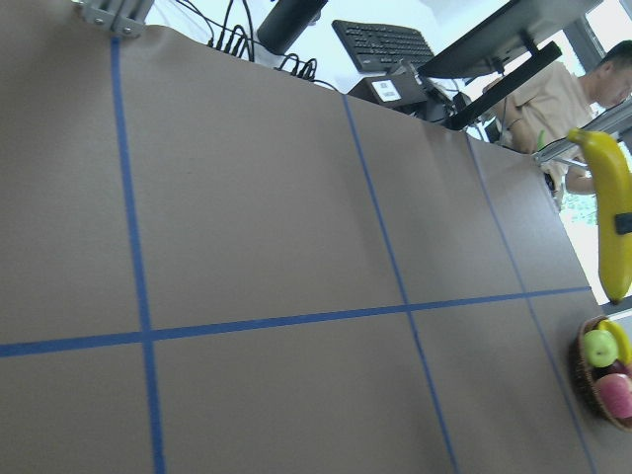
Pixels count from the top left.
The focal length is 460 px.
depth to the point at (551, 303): 47.5 inches
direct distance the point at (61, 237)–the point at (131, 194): 3.6 inches
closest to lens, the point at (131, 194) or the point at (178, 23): The point at (131, 194)
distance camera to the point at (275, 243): 24.1 inches
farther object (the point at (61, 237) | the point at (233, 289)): The point at (233, 289)
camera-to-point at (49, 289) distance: 15.9 inches
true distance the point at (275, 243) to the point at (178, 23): 18.2 inches
